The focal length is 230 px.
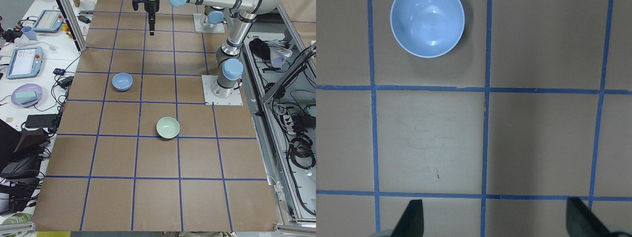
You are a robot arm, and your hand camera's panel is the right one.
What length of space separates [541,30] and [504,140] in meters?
0.241

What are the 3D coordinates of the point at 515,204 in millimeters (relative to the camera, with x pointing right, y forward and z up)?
(94, 532, -196)

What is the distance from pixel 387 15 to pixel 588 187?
0.567 meters

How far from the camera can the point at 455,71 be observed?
1.620 feet

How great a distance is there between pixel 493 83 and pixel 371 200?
1.249 feet

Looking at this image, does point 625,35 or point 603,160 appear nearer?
point 625,35

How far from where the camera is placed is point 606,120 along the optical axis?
0.503 meters

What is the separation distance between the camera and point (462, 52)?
1.602 ft

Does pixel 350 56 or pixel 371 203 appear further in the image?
pixel 371 203

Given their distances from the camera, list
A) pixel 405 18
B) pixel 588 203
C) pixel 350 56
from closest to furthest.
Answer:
pixel 405 18, pixel 350 56, pixel 588 203

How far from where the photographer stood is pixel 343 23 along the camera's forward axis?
484mm

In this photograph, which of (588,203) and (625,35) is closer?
(625,35)

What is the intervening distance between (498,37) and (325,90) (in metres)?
0.384

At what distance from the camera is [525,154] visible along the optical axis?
51.6cm

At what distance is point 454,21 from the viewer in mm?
457

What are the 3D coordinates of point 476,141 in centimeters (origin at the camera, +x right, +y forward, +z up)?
(0.6, 51.4, -5.0)

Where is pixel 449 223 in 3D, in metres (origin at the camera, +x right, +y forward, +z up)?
(-0.057, 0.541, -0.242)

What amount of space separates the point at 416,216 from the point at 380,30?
1.493 ft

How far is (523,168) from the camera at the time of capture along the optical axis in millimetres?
520

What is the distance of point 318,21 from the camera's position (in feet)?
1.588

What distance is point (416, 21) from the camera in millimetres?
469

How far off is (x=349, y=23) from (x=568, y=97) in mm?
481

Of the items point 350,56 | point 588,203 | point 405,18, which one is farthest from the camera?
point 588,203
